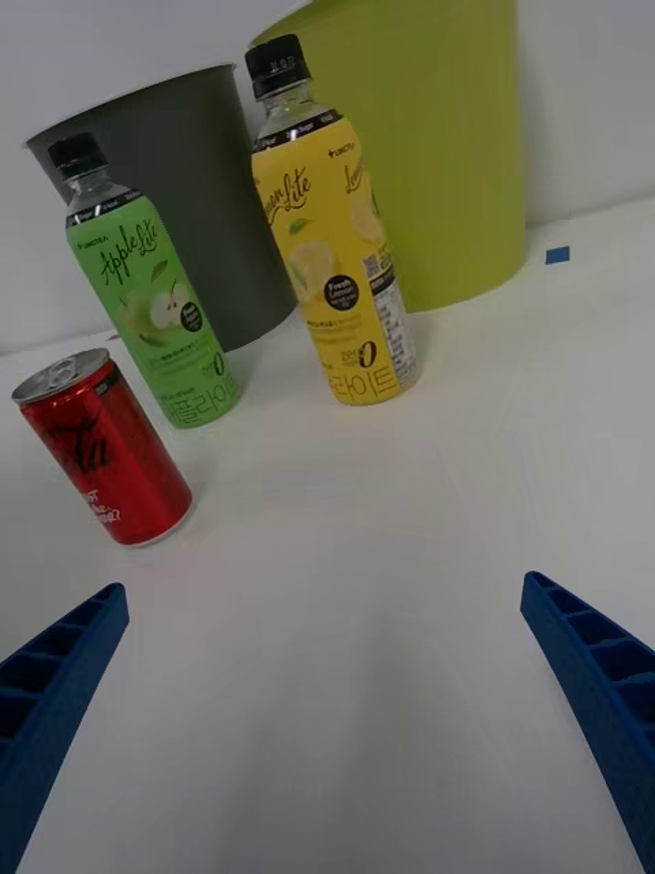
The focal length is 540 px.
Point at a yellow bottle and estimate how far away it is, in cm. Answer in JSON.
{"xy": [335, 234], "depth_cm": 29.7}
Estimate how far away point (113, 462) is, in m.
0.28
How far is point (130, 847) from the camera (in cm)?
17.3
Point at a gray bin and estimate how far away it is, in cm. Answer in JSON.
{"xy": [193, 193], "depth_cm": 46.1}
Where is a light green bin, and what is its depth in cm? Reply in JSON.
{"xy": [422, 138], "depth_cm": 37.9}
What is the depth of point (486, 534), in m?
0.23
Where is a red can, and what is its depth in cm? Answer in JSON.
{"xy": [105, 447], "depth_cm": 27.4}
